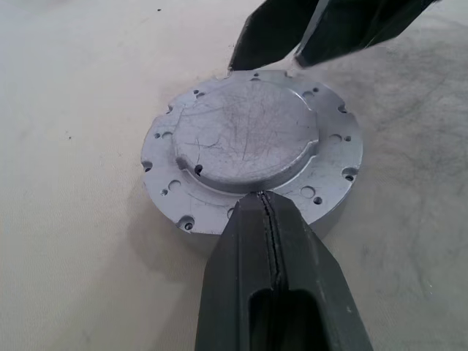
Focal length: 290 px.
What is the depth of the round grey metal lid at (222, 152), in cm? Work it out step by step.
True span ≈ 9.5 cm
Edge pixels: (142, 158), (361, 143)
Span in the image = sqrt((361 - 142)^2 + (158 - 143)^2) = 220 px
Depth = focal length * true span / span in the image = 290 * 9.5 / 220 = 12.5 cm
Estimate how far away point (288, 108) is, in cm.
12.8
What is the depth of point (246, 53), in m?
0.153
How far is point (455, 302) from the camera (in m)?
0.109
